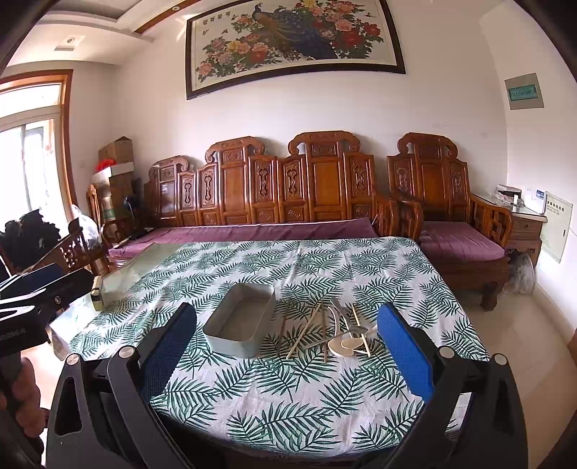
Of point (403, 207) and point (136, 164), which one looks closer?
point (403, 207)

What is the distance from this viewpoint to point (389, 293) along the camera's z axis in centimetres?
56.5

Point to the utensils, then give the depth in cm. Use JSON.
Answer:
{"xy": [339, 347], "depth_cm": 39.1}

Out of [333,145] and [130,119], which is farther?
[130,119]

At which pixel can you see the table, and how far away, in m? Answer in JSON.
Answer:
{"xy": [361, 260], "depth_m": 0.757}

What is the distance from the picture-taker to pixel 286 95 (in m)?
1.400

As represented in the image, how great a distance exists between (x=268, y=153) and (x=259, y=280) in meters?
1.207

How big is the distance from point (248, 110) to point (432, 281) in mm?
1656

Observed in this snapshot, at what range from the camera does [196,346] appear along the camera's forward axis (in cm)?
44.6

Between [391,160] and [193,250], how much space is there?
139.7 cm

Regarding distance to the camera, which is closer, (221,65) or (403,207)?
(403,207)

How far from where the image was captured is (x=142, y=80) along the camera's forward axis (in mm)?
1489

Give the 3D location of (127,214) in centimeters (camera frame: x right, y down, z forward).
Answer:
(-149.1, -27.3, 167.9)

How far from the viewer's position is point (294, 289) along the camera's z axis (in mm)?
642

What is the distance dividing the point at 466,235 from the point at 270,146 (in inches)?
59.31

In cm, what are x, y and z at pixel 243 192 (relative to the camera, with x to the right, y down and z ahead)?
(-33.4, -39.5, 165.2)

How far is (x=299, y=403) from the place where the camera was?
308 millimetres

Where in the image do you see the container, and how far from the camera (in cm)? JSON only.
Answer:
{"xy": [240, 327], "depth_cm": 50.6}

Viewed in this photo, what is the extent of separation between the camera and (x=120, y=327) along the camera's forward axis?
1.601ft

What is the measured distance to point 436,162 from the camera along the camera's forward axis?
128.7 centimetres
